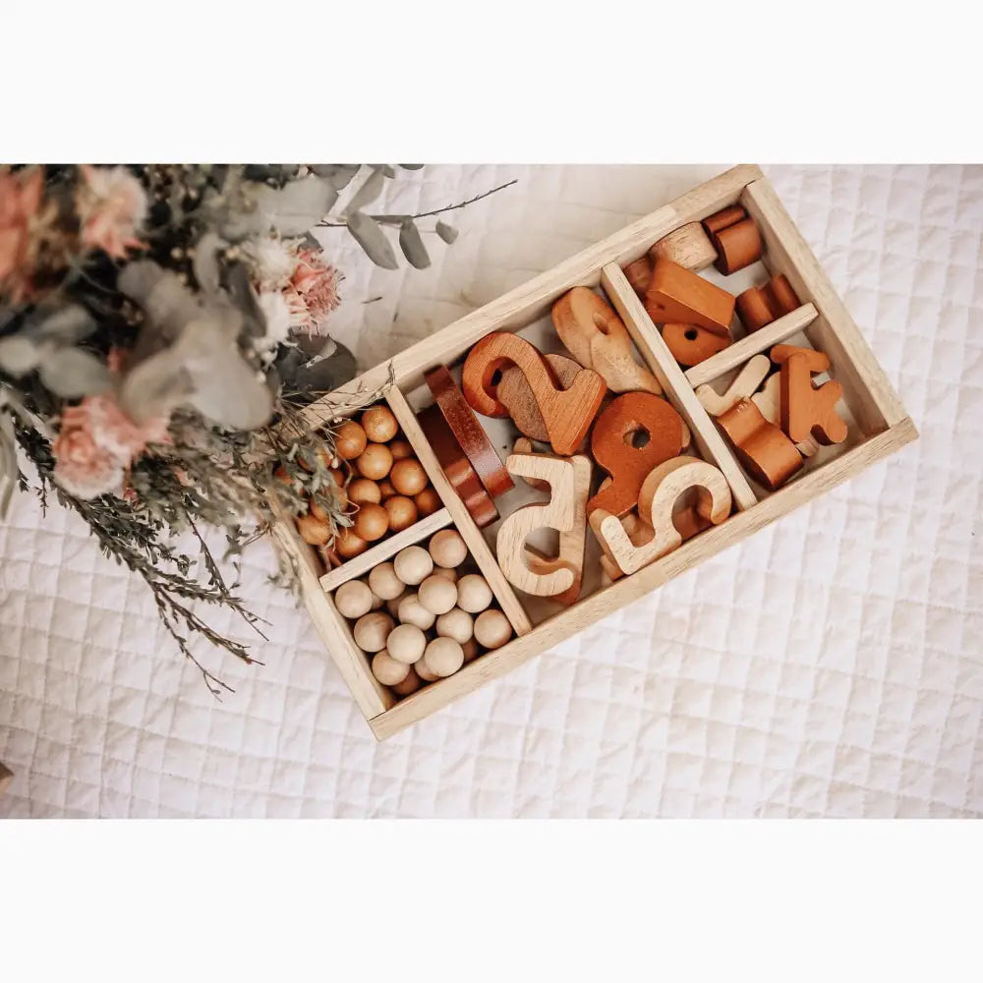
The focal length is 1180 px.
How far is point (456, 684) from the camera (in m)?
0.593
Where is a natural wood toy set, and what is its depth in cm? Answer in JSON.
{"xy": [585, 446], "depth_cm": 63.5}
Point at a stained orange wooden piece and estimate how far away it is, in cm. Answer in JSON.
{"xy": [542, 383], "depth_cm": 60.3}
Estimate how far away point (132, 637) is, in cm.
67.4
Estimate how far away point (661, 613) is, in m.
0.667
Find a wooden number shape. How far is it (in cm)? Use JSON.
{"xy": [550, 517], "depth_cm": 61.0}
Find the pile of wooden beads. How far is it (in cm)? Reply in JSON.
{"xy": [423, 613], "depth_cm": 60.8}
